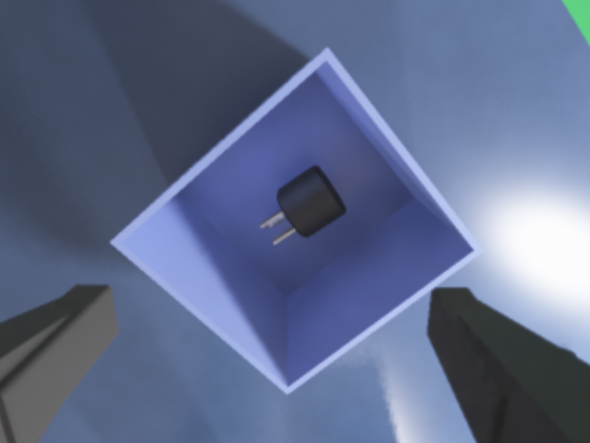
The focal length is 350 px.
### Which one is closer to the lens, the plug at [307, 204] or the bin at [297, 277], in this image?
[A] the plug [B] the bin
[A]

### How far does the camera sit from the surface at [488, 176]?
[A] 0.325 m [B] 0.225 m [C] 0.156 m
[B]

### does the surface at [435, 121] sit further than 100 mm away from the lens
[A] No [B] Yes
[B]

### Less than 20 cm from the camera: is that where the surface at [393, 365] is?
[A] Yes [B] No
[B]

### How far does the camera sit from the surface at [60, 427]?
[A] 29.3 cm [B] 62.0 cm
[A]

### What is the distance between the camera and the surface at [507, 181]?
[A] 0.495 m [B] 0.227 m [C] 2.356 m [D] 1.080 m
[B]

